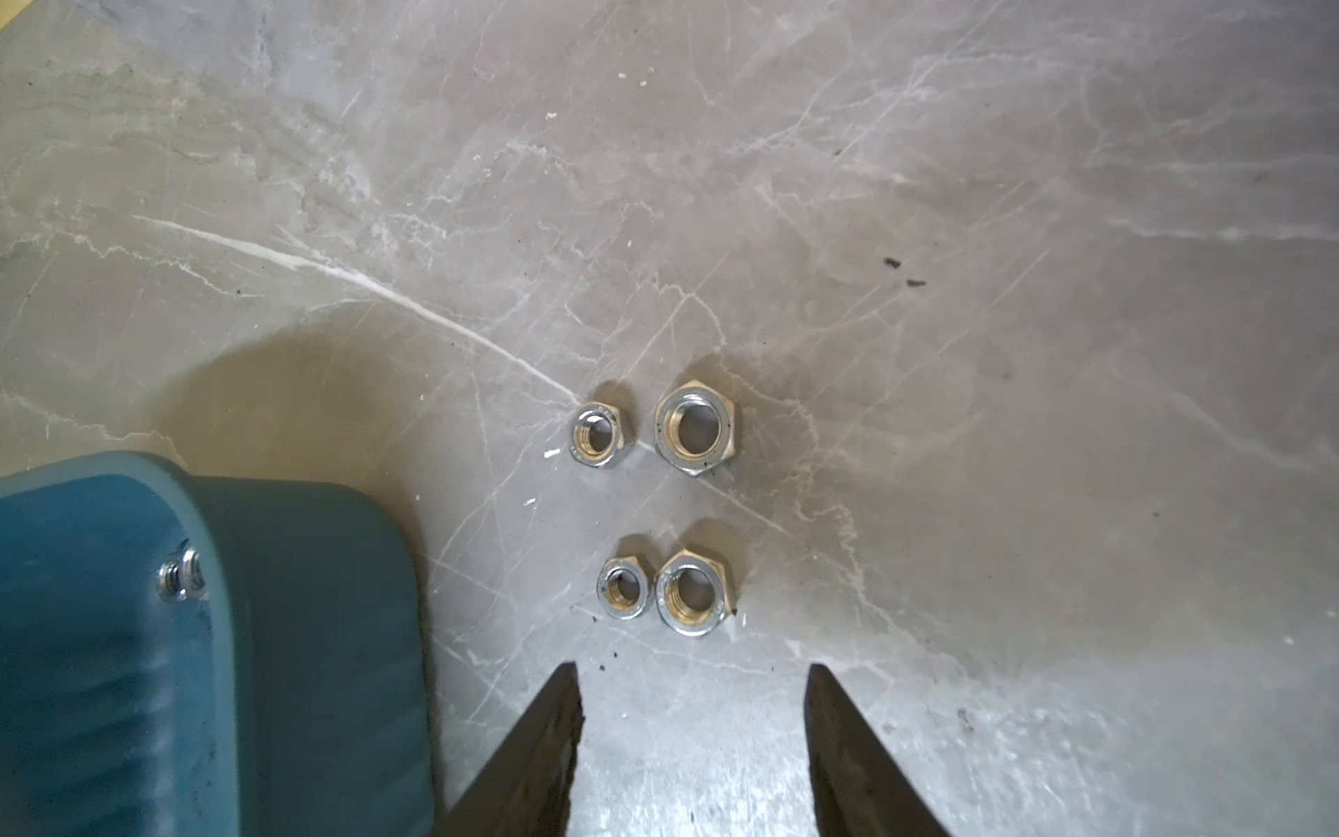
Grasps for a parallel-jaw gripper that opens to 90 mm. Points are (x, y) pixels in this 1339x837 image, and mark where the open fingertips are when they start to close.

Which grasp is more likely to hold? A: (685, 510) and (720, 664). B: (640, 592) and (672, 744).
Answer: A

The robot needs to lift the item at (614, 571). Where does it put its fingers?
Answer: [[660, 511], [676, 667]]

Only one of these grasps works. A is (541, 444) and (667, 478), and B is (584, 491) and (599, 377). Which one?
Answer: B

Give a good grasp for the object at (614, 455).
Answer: [[597, 502], [616, 370]]

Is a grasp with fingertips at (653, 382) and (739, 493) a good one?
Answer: Yes

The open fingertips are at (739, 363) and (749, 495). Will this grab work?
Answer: No

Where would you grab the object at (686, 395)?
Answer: [[678, 509], [723, 354]]

